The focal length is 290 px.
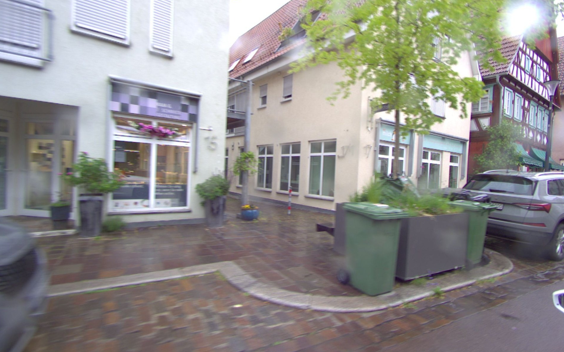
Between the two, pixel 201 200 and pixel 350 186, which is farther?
pixel 350 186

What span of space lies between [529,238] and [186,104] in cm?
749

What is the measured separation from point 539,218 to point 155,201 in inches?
302

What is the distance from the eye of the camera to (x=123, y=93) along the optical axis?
6.09 meters

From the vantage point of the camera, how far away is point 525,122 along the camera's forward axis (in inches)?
649

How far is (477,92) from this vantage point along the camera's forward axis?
3904 mm

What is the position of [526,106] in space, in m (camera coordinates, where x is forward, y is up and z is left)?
(16.44, 3.81, -13.85)

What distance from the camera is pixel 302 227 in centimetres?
1119

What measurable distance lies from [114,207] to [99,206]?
1.09ft

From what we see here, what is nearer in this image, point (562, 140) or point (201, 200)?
point (201, 200)

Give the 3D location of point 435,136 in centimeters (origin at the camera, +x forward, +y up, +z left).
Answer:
(1203, 156, -635)

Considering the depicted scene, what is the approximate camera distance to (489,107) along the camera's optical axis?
13884 mm

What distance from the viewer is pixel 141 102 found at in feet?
20.7

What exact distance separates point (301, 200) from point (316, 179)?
39.6 inches

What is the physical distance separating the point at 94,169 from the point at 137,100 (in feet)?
5.37

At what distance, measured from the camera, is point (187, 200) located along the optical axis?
710 cm

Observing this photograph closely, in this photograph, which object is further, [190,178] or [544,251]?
[190,178]

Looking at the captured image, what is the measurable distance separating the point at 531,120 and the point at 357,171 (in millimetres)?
14930

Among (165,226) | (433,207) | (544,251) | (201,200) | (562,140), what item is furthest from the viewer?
(562,140)

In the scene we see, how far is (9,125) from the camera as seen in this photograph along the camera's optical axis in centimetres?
684

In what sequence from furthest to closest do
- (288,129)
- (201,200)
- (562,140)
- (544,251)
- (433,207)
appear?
(562,140) > (288,129) > (201,200) > (544,251) > (433,207)

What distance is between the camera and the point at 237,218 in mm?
8048

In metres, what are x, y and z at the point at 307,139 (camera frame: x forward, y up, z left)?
(11.11, 1.34, -0.95)
